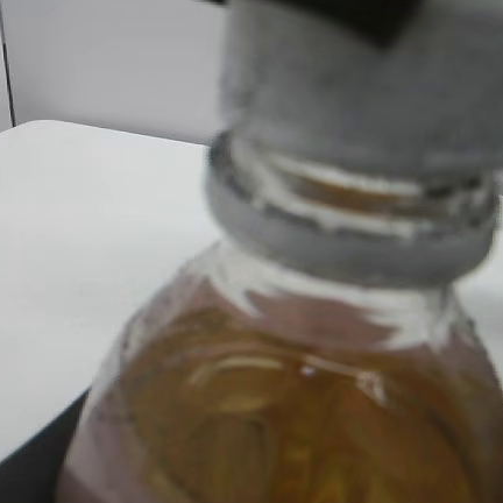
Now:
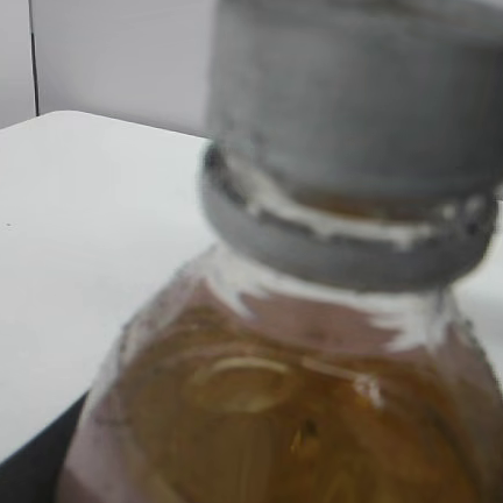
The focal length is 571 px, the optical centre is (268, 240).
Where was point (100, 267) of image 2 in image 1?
[82, 276]
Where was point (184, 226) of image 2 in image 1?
[165, 231]
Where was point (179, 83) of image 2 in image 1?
[156, 88]
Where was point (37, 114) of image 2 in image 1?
[14, 125]
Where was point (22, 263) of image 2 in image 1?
[2, 277]
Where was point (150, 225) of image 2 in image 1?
[131, 232]
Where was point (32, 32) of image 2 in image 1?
[3, 42]
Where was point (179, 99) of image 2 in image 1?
[156, 104]
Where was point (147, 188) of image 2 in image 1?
[127, 194]
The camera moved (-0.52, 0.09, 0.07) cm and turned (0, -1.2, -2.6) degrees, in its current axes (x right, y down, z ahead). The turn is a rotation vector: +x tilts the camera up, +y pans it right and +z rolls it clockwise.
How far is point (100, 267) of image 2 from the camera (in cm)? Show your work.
Same point in image 1: (82, 276)
Lens distortion: small
Corrected for the turn = (82, 276) rotated by (0, 1.2, 2.6) degrees = (94, 268)
Shift in x = 94 - 100 = -6 px, too small to triangulate
Depth ≈ 41.3 cm
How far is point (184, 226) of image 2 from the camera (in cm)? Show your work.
Same point in image 1: (165, 231)
Lens distortion: small
Corrected for the turn = (165, 231) rotated by (0, 1.2, 2.6) degrees = (178, 227)
Shift in x = 178 - 184 = -6 px, too small to triangulate
Depth ≈ 48.3 cm
